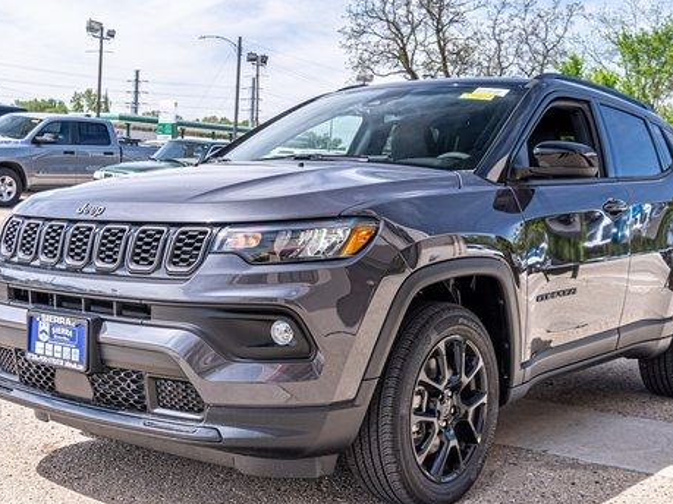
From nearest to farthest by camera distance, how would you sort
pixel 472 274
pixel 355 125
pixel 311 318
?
pixel 311 318, pixel 472 274, pixel 355 125

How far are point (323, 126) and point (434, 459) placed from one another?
1.86m

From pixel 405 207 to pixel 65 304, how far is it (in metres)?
1.27

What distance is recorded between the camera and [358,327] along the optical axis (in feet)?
11.0

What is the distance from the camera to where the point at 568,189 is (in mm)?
4581

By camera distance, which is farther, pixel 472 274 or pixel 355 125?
pixel 355 125

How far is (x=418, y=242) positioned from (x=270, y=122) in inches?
81.7

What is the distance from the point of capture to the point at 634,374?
6.77 meters

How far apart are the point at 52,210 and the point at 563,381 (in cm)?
378

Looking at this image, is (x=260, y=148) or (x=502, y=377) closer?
(x=502, y=377)

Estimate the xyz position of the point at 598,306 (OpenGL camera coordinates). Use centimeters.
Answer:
(125, -26, -476)

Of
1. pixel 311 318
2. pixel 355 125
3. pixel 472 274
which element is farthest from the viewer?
pixel 355 125

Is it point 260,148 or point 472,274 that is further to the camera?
point 260,148

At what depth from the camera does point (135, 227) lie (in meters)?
3.49

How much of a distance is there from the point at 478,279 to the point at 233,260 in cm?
117

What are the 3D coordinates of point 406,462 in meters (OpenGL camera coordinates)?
(0.25, -0.75, -3.55)

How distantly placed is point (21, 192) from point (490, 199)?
17042 millimetres

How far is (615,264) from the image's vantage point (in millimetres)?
4882

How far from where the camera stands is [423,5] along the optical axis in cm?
4947

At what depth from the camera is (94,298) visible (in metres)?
3.49

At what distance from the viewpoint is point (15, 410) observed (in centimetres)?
504

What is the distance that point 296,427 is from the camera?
3284 mm

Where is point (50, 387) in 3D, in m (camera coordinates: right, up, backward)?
(-1.07, -0.51, -3.76)
